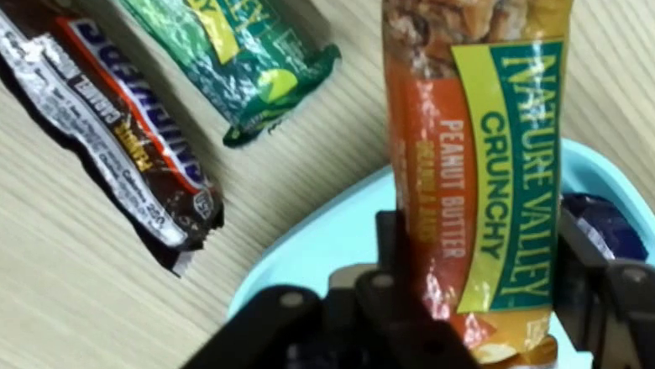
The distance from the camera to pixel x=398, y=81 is 5.3 inches.
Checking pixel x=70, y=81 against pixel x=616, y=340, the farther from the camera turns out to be pixel x=70, y=81.
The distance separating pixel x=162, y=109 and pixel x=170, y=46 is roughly 1.3 inches.
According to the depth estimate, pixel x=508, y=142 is 5.2 inches from the camera.
